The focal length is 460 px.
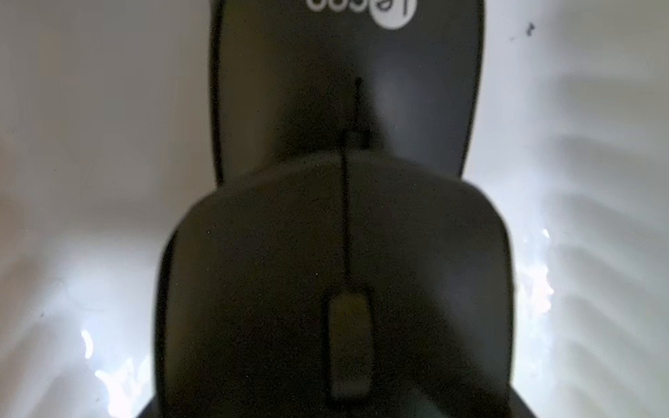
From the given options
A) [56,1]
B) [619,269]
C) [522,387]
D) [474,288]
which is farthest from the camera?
[522,387]

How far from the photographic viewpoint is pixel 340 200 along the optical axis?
0.070 metres

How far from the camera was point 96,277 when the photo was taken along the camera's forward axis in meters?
0.123

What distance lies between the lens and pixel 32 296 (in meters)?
0.119

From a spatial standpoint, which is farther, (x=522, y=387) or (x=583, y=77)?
(x=522, y=387)

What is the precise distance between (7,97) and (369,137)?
8.3cm

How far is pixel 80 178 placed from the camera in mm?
112

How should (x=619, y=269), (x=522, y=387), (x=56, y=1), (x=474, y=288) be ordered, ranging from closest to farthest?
(x=474, y=288), (x=56, y=1), (x=619, y=269), (x=522, y=387)

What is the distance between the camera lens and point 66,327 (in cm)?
12.6

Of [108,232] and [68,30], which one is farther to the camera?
[108,232]

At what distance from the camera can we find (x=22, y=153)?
107mm

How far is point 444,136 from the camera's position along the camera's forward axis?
9.7 centimetres

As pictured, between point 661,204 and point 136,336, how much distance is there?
0.432ft

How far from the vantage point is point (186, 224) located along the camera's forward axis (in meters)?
0.073

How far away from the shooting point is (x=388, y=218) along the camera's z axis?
0.232 ft

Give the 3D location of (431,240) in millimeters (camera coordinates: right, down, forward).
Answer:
(15, 4, 72)

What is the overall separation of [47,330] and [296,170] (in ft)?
0.311

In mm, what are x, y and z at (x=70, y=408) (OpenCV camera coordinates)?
(-74, 51, 133)

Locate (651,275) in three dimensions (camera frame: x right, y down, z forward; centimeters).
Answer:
(7.1, 1.3, 10.7)

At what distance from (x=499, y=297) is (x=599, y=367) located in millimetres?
86

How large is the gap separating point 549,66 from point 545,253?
5.3 cm

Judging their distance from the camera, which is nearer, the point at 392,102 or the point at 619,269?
the point at 392,102

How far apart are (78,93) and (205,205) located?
0.057 m
